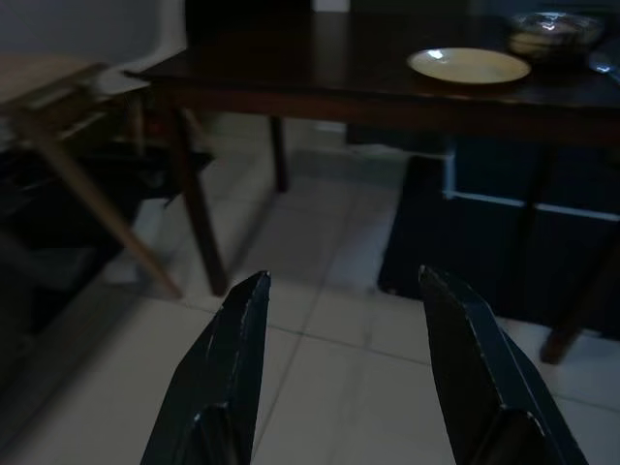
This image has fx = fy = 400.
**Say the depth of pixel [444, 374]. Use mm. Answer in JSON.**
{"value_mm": 91}

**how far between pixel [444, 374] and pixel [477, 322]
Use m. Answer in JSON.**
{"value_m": 0.018}

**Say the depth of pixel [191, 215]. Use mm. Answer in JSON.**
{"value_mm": 971}

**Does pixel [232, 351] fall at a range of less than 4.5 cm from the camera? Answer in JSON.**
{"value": false}

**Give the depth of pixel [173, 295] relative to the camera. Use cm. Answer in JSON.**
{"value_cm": 113.6}

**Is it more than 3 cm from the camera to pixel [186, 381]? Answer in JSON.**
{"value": true}

